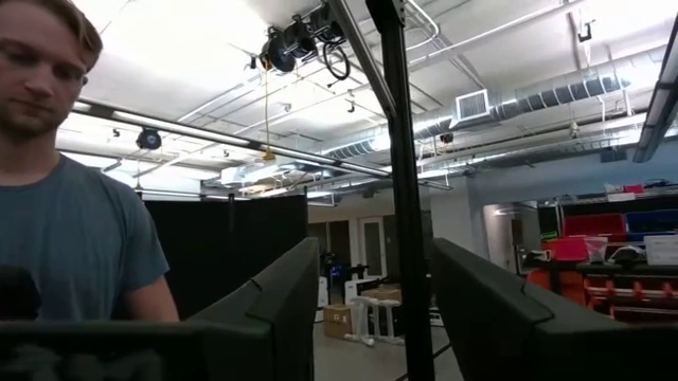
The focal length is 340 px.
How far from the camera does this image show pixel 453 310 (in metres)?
0.086

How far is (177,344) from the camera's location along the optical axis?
3.4cm

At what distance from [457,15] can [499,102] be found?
119.1 centimetres

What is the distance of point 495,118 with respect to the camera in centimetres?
357.8

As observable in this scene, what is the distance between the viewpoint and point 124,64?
2.991 m

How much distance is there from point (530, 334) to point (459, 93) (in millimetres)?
4089

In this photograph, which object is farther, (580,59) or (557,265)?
(580,59)

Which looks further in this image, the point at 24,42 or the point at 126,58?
the point at 126,58

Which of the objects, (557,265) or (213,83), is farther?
(213,83)

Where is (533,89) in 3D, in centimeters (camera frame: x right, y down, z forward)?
(188.7, -100.2, 331.1)

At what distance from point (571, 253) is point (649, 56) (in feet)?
6.740

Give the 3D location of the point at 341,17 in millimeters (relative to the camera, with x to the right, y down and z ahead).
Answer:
(3, -273, 532)

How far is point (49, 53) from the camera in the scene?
490mm

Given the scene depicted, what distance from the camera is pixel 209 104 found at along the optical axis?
12.100 feet

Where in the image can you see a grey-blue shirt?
[73, 264]

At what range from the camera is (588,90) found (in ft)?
10.214

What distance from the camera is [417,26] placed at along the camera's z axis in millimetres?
2752

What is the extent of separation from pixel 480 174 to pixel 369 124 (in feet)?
6.280
